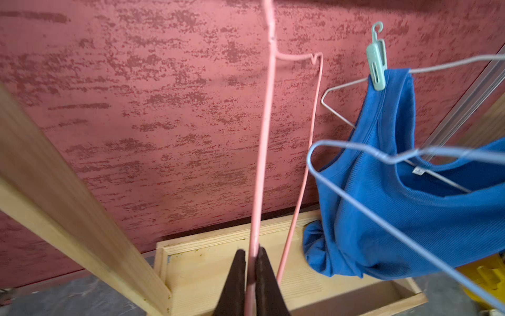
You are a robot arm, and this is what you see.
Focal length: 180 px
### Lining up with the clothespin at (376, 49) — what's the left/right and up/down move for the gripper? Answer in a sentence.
Lining the jaws up with the clothespin at (376, 49) requires a translation of 16.1 centimetres to the right and 10.0 centimetres up.

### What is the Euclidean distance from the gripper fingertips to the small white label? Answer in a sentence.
The small white label lies roughly 28.8 centimetres from the fingertips.

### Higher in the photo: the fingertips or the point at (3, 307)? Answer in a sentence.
In the photo, the fingertips appear higher than the point at (3, 307).

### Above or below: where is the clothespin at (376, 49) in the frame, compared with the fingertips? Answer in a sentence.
The clothespin at (376, 49) appears above the fingertips in the frame.

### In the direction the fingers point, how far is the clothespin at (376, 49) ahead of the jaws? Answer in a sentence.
The approach depth from the fingertips to the clothespin at (376, 49) is about 19.7 centimetres.

